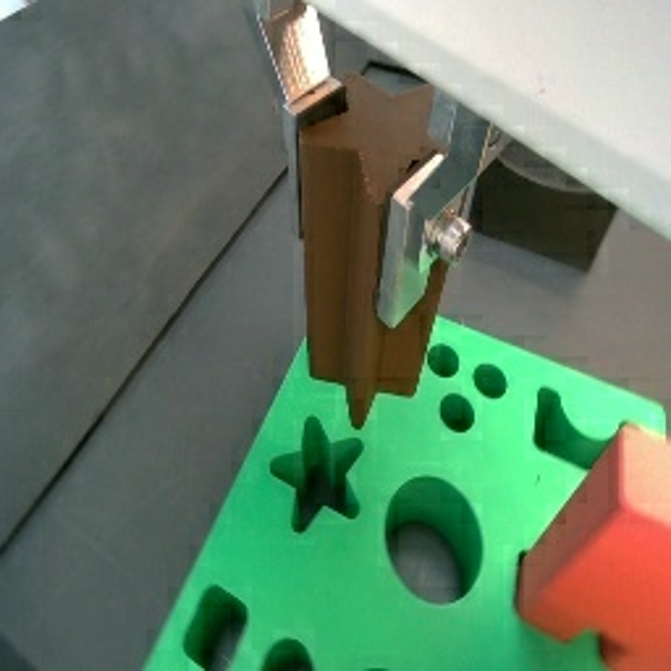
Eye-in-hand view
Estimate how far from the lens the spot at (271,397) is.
Roughly 329 millimetres
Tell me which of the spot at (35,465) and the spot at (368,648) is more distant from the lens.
The spot at (35,465)
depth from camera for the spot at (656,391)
Roughly 322 millimetres
